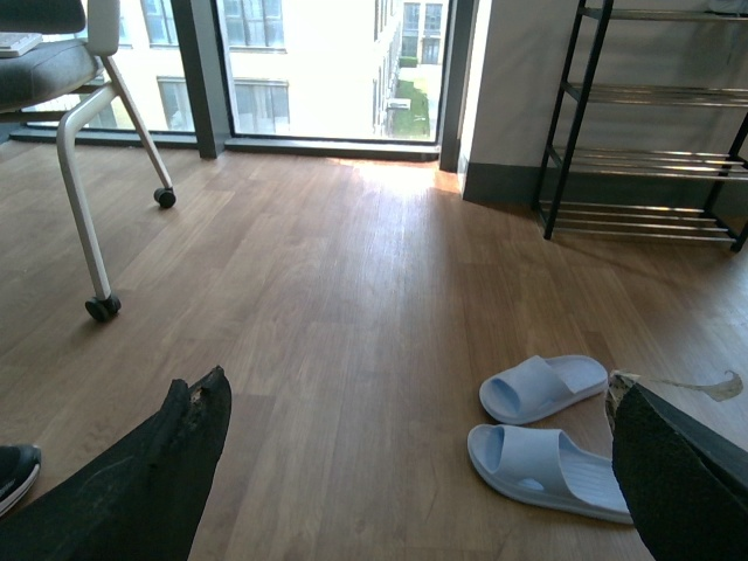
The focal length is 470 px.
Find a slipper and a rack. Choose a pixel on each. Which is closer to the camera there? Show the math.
Slipper: at (533, 390), depth ≈ 72.5 cm
Rack: at (726, 168), depth ≈ 124.8 cm
Comparison: 72.5 < 124.8
Closer to the camera: slipper
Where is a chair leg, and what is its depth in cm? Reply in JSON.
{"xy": [165, 198], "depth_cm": 133.9}
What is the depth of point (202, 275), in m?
1.056
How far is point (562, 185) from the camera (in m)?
1.147
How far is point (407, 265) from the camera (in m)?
1.085
